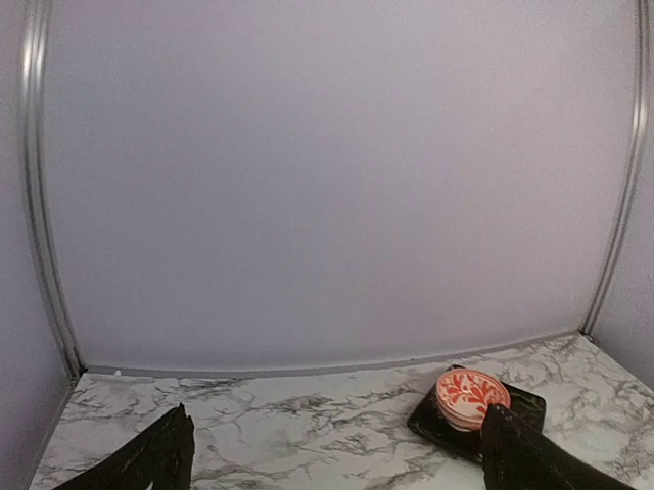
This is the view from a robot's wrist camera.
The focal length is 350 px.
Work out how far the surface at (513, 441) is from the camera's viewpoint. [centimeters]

about 7.2 cm

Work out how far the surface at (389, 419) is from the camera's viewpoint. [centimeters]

about 47.8 cm

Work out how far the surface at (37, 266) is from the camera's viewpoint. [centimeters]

about 41.8 cm

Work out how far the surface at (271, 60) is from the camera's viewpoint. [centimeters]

about 42.8 cm

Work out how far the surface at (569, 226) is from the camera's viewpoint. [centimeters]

about 63.5 cm

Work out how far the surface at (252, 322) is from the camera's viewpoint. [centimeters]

about 55.0 cm

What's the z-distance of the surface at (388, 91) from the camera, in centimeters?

about 47.5 cm

